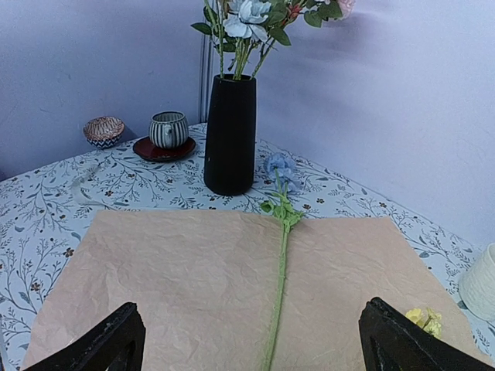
[request] What's the z-distance of the black vase from the camera? Roughly is fine. Don't use digits.
[reply] four hundred thirty-one millimetres
[request] How far away does the red saucer sit from the point where this was shot? Roughly is fine. Don't use digits.
[reply] six hundred eight millimetres
[request] What's the minimum gripper opening that fits around the striped cup at (168, 131)? Roughly is fine. Don't use digits.
[reply] ninety-five millimetres
[request] Distance of the small patterned bowl from the lens? Roughly is fine. Don't use digits.
[reply] six hundred fifty-five millimetres
